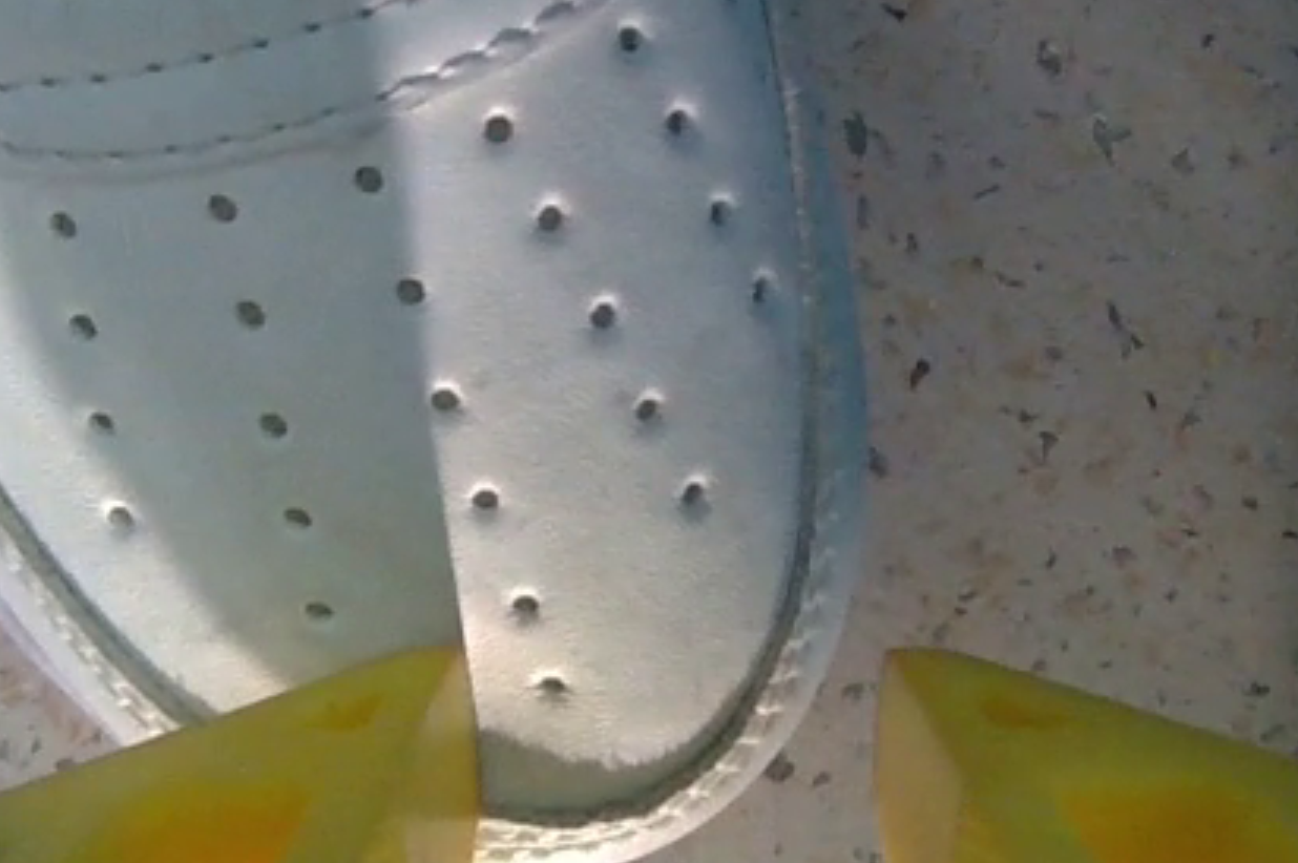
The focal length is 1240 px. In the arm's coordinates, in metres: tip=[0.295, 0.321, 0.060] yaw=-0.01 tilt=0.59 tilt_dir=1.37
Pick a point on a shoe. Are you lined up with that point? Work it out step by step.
Shoe: pixel (228, 36)
Where the gripper would land: (671, 706)
Gap right in the image ≈ -0.030 m
Gap up in the image ≈ 0.047 m
Image right, in the arm's axes = (cos(yaw), sin(yaw)) = (cos(-0.01), sin(-0.01)) = (1.000, -0.010)
Image up, in the arm's axes = (-sin(yaw), cos(yaw)) = (0.010, 1.000)
Move = gap right · image right + gap up · image up = -0.030 · (1.000, -0.010) + 0.047 · (0.010, 1.000) = (-0.030, 0.047) m
New position = tip + move = (0.295, 0.321) + (-0.030, 0.047) = (0.265, 0.368) m
Distance to move = √((-0.030)² + 0.047²) = 0.056 m
Lined up (within 0.02 m)? 0.056 ≥ 0.02, so no
